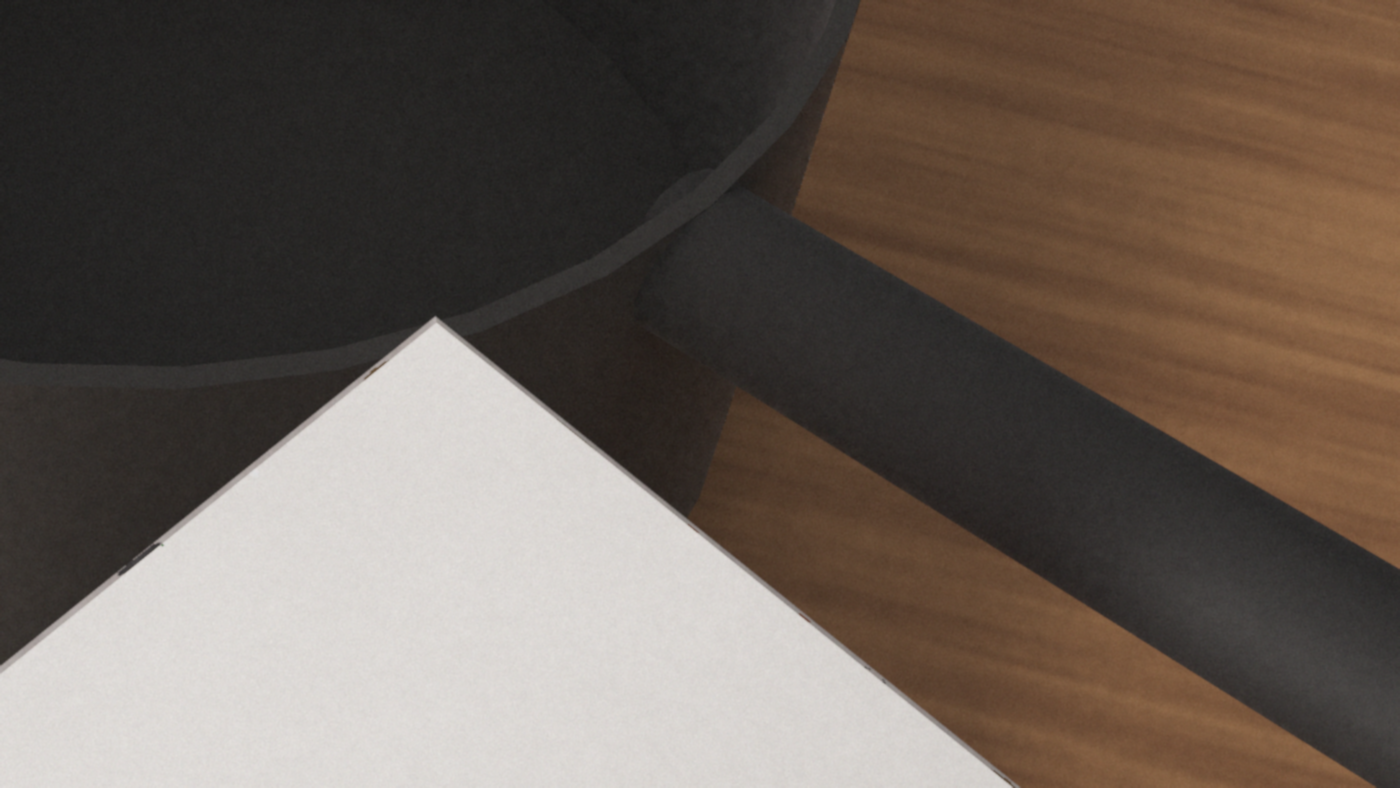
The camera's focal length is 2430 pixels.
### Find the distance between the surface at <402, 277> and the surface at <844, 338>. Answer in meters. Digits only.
0.154

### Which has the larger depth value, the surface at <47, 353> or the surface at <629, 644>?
surface at <47, 353>

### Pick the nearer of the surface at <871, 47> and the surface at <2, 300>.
surface at <2, 300>

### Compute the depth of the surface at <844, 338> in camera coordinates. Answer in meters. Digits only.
0.285

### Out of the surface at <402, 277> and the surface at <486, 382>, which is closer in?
surface at <486, 382>

